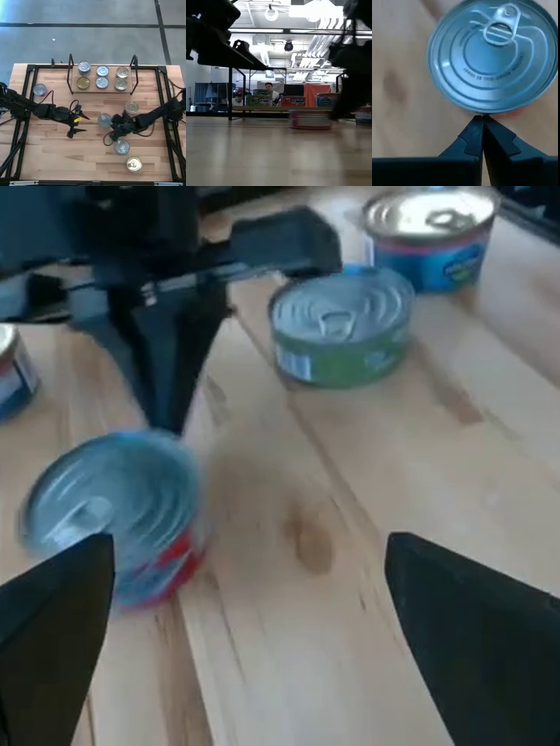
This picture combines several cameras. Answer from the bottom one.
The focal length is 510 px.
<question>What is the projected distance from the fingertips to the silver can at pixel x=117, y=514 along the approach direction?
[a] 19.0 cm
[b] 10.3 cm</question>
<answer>b</answer>
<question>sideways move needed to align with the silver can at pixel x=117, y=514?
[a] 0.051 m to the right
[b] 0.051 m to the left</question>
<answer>b</answer>
